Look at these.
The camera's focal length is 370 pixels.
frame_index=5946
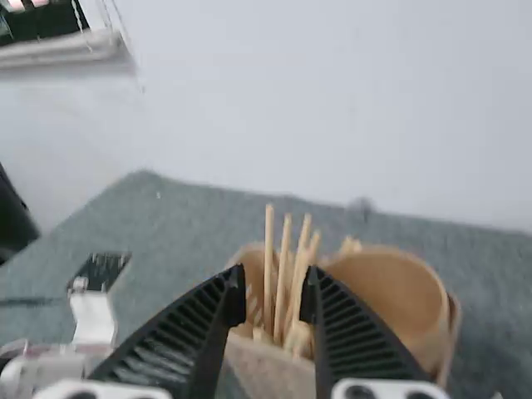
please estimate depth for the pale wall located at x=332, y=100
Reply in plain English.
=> Approximately 490 mm.
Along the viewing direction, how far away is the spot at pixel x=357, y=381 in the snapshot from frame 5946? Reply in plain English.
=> Its depth is about 75 mm.
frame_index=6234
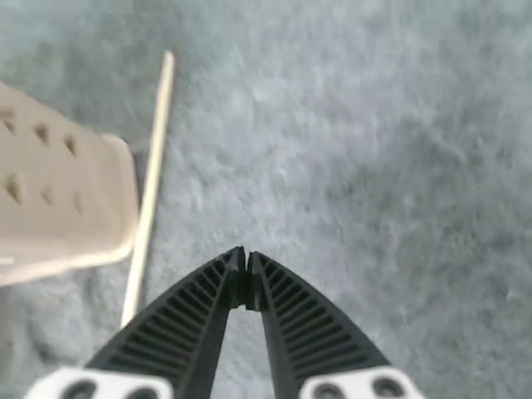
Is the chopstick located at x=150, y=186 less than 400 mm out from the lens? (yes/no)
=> Yes.
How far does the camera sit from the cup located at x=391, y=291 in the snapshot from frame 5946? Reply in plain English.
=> Looks like 244 mm.
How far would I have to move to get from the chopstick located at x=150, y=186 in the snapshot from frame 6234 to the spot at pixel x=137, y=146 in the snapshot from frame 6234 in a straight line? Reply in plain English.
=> Estimated: 27 mm.
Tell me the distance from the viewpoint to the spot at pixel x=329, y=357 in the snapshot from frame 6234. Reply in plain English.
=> Approximately 85 mm.
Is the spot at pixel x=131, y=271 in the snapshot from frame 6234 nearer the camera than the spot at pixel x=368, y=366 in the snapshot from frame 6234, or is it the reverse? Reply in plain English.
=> That would be the spot at pixel x=368, y=366 in the snapshot from frame 6234.
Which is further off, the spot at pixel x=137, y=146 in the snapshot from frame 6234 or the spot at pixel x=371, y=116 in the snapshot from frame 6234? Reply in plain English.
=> The spot at pixel x=137, y=146 in the snapshot from frame 6234, it's more distant.
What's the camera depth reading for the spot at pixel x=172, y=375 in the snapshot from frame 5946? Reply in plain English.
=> Looks like 78 mm.
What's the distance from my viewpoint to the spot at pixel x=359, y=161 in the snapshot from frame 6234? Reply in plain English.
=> Depth: 185 mm.
